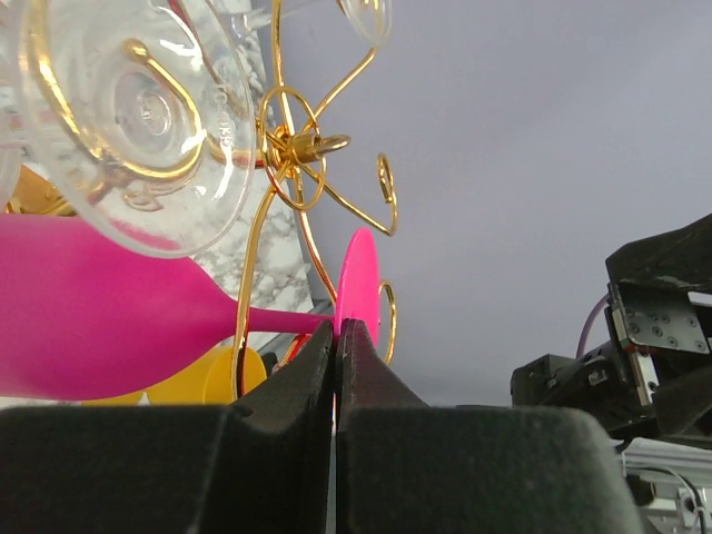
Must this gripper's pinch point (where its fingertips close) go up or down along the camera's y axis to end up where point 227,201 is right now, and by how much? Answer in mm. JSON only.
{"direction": "up", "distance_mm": 39}

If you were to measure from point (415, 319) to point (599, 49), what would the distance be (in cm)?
50.9

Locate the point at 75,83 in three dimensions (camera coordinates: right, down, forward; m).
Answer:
(-0.058, -0.038, 0.088)

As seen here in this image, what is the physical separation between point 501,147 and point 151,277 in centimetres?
63.8

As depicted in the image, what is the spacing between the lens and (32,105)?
3.15 inches

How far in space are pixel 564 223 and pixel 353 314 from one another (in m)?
0.617

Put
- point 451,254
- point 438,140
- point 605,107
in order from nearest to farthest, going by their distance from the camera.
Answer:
point 605,107 < point 438,140 < point 451,254

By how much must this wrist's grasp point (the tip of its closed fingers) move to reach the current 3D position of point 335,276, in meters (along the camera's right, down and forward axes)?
(-0.041, -0.011, 0.704)

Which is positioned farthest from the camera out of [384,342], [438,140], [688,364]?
[384,342]

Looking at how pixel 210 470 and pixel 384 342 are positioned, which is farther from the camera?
pixel 384 342

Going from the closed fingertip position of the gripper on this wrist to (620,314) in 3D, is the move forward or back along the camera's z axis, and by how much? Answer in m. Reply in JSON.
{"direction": "forward", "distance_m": 0.108}

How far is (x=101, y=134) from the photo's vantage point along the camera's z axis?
9.2cm

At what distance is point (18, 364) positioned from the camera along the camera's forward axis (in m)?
0.125

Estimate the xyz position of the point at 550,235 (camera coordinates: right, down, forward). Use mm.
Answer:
(300, -59, 685)

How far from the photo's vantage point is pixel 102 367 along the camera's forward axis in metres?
0.131

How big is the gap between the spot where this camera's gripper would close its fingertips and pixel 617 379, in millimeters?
224

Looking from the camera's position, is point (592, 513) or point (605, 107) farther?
point (605, 107)

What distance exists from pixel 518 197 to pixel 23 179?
2.050 feet

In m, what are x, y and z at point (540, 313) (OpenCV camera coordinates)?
(0.302, 0.068, 0.730)

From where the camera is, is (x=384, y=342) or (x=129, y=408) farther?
(x=384, y=342)

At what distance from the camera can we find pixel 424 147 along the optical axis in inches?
28.35

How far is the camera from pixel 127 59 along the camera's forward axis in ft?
0.320

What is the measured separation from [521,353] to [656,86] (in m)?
0.448

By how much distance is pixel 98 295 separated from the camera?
128 millimetres

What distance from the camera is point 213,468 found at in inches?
1.24

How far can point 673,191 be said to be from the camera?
60.3cm

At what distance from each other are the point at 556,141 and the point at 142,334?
0.655m
